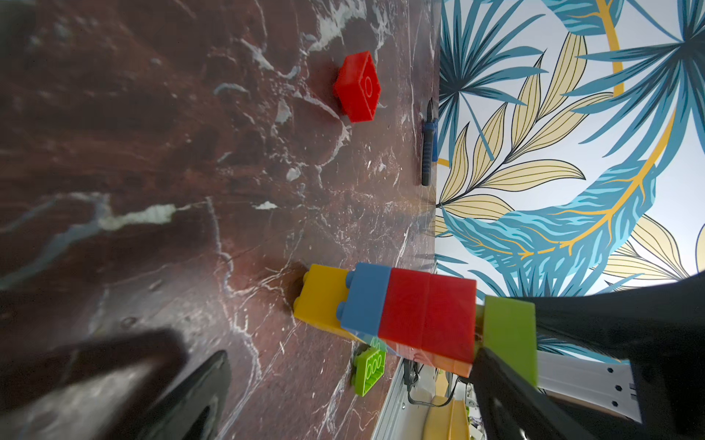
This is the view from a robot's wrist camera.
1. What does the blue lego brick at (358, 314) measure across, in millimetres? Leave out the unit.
18
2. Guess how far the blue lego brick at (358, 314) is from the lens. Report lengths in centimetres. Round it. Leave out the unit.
12
